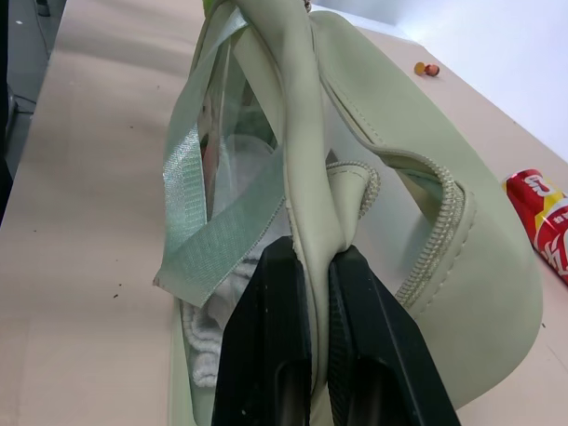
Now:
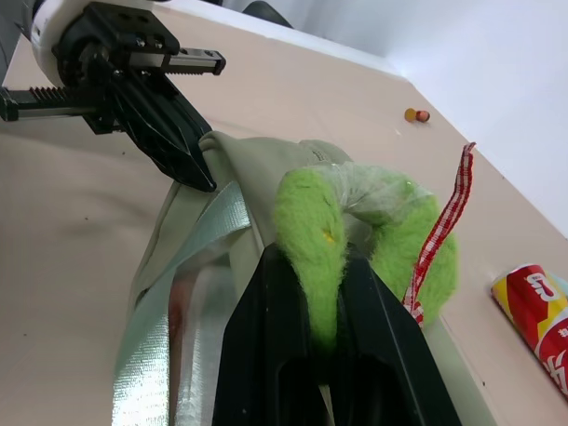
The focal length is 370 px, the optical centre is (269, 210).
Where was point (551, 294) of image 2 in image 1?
[547, 190]
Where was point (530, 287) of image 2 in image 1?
[527, 187]
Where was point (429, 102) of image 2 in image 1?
[438, 60]
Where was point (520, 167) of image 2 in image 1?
[531, 109]
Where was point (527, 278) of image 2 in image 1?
[525, 180]
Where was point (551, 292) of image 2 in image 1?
[547, 188]
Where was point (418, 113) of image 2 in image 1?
[427, 67]
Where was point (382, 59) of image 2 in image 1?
[393, 26]
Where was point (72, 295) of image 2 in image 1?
[125, 172]
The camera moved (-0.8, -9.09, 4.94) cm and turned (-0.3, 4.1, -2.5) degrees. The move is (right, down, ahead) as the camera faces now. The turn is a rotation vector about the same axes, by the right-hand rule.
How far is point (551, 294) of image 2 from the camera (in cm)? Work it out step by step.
Match in image 1: (547, 190)
Lens distortion: small
Corrected for the turn = (547, 190) rotated by (0.3, -4.1, 2.5) degrees = (508, 200)
Shift in y = 200 - 294 = -94 px
Pixels from centre = 200 - 210 = -10 px
Depth = (focal length * move down - pixels from centre * move ahead) / shift = (370 * (-9.09) - (-10) * 4.94) / (-94) = (-3363.3 - (-49.4)) / (-94) = -3313.9 / (-94) = 35.3 cm
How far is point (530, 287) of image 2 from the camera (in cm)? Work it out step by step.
Match in image 1: (527, 187)
Lens distortion: small
Corrected for the turn = (527, 187) rotated by (0.3, -4.1, 2.5) degrees = (490, 196)
Shift in y = 196 - 287 = -91 px
Pixels from centre = 196 - 210 = -14 px
Depth = (focal length * move down - pixels from centre * move ahead) / shift = (370 * (-9.09) - (-14) * 4.94) / (-91) = (-3363.3 - (-69.16)) / (-91) = -3294.14 / (-91) = 36.2 cm
